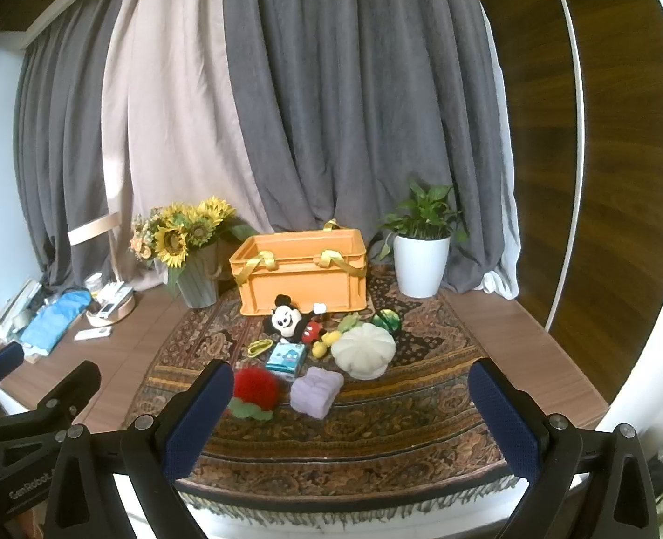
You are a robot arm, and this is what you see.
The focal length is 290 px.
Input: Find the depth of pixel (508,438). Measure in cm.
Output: Around 6.5 cm
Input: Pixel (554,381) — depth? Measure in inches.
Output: Around 14.4 in
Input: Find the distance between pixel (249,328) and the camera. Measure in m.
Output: Around 0.606 m
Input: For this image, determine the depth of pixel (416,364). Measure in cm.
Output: Around 46.8 cm
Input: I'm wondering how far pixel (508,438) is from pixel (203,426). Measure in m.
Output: Around 0.099 m
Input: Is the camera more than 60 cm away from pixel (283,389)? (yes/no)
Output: No
